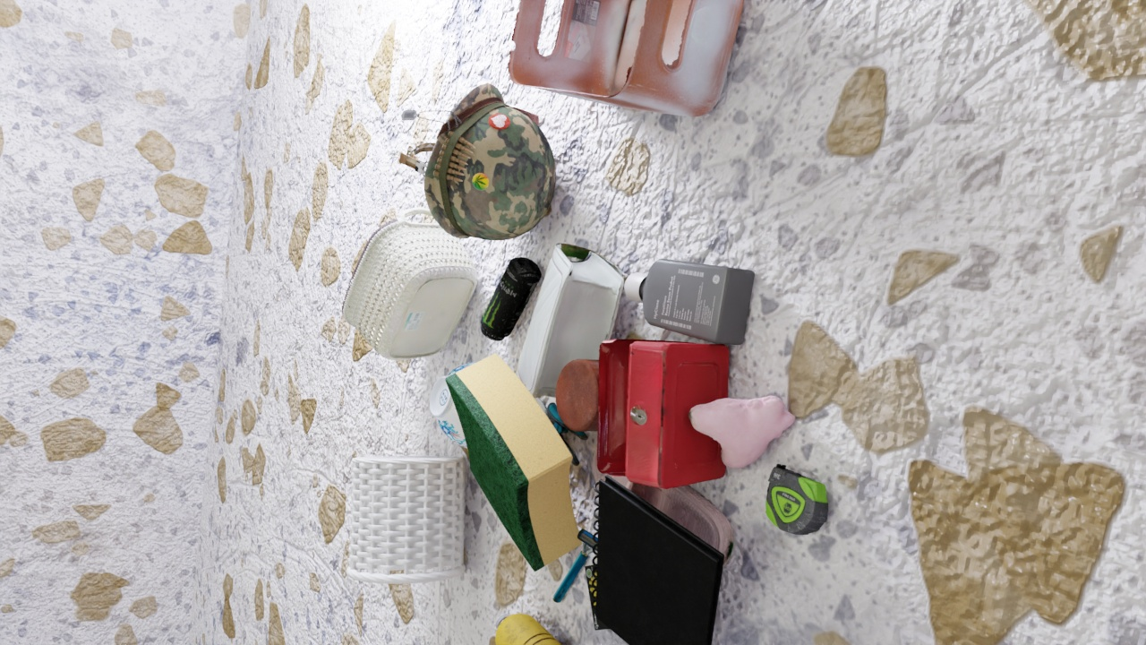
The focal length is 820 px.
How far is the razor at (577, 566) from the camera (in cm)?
111.7
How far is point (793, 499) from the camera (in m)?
0.802
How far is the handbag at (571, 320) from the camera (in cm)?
109.5
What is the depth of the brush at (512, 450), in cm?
108.7
